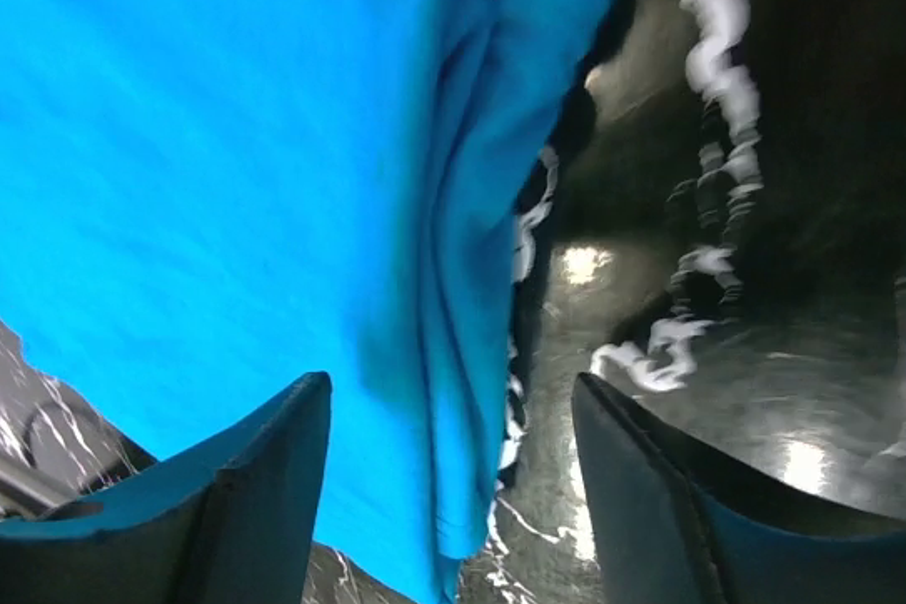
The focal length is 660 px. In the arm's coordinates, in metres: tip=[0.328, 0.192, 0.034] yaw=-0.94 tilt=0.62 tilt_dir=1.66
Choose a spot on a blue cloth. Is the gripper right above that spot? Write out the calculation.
Blue cloth: pixel (234, 129)
Spot straight below the gripper: (450, 386)
Gap right in the picture: about -0.053 m
Gap up in the picture: about 0.053 m
Picture right, in the arm's axes = (cos(yaw), sin(yaw)) = (cos(-0.94), sin(-0.94)) = (0.590, -0.808)
Picture up, in the arm's axes = (-sin(yaw), cos(yaw)) = (0.808, 0.590)
Move = gap right * picture right + gap up * picture up = -0.053 * (0.590, -0.808) + 0.053 * (0.808, 0.590) = (0.012, 0.074) m
Goal = tip + move = (0.328, 0.192) + (0.012, 0.074) = (0.340, 0.266) m
Distance to move = sqrt(0.012^2 + 0.074^2) = 0.075 m
Lined up (within 0.02 m)? 0.075 >= 0.02, so no
